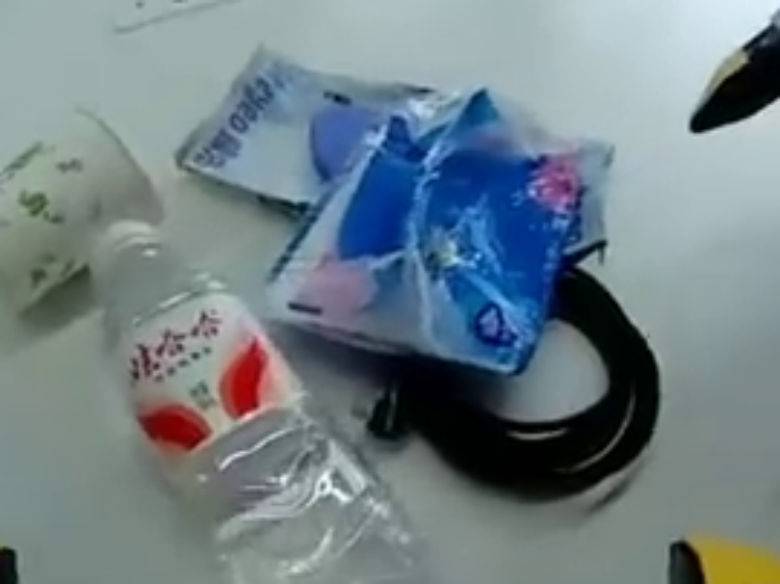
Q: In image coordinates, is the paper cup located right or left of the small blue packet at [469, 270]? Format: JSON
A: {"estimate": "left"}
Q: Check this for me: is the small blue packet wider than 200 mm? Format: JSON
A: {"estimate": false}
